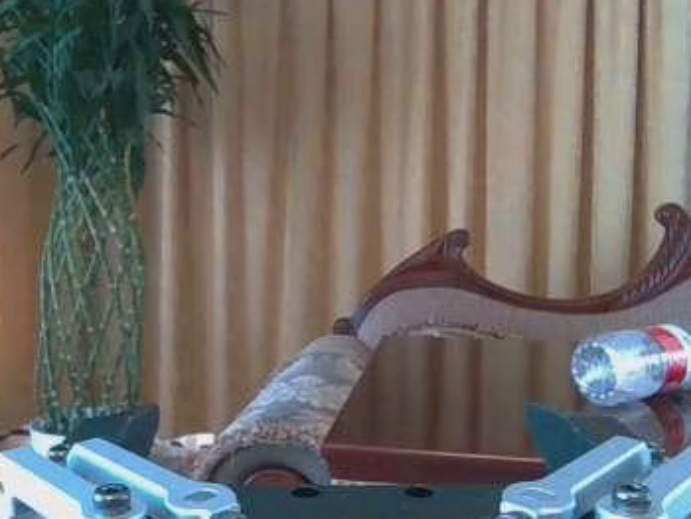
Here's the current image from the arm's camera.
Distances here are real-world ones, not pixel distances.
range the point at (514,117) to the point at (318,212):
0.74 m
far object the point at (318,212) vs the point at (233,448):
the point at (318,212)
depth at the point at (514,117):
2.63 m
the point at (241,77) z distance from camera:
2.75 m
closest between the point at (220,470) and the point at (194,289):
the point at (220,470)
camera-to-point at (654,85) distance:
2.54 m
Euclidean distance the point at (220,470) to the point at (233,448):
0.04 m
